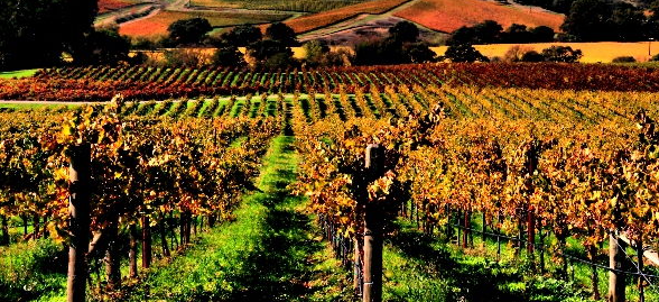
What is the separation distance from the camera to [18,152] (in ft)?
74.0

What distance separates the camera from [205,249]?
63.2ft

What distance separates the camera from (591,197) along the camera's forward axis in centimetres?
1268

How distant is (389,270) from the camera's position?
54.9 feet

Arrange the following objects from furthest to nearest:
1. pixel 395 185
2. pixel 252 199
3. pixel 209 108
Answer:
pixel 209 108 > pixel 252 199 > pixel 395 185

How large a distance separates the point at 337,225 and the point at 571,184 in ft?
20.7

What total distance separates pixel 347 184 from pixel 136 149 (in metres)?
4.49

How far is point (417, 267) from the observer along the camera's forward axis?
16749 millimetres

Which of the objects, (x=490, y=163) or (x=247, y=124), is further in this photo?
(x=247, y=124)

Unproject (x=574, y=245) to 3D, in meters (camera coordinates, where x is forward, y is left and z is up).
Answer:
(19.85, -7.10, -2.75)

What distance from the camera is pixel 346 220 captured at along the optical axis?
12887mm

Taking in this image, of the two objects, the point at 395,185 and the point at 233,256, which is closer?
the point at 395,185

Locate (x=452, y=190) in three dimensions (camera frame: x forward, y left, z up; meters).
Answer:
(20.05, -3.54, -1.13)

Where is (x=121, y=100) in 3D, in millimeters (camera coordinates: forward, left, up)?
(11903, 3352, 830)

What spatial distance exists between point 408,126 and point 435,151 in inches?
428

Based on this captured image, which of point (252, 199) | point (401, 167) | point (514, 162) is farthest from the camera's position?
point (252, 199)

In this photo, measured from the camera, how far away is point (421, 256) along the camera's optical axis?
18.7m

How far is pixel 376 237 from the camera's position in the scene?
1192 cm

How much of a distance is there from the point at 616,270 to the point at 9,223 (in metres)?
19.8

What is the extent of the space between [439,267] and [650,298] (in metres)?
5.02

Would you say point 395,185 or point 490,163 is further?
point 490,163

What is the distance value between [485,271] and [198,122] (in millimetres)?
37483

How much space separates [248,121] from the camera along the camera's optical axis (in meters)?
55.7
